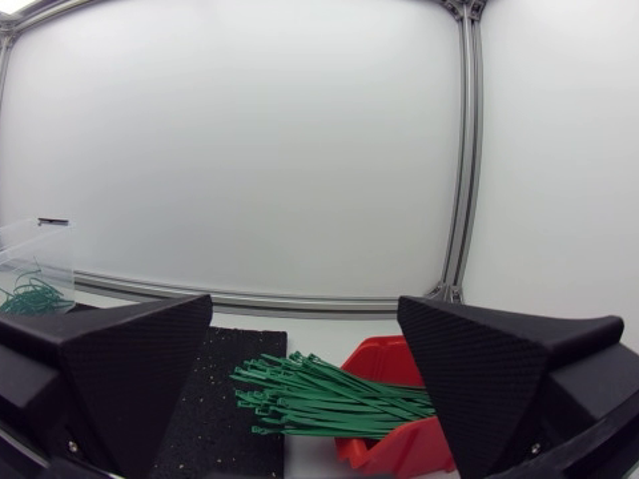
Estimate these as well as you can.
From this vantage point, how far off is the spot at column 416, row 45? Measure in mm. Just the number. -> 547
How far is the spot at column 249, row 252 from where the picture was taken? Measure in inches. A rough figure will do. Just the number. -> 25
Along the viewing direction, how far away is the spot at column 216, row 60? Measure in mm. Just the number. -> 528
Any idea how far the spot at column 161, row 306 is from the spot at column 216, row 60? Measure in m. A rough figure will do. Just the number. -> 0.63
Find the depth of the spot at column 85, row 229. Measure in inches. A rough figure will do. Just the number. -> 23
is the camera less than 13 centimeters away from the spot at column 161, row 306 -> Yes.
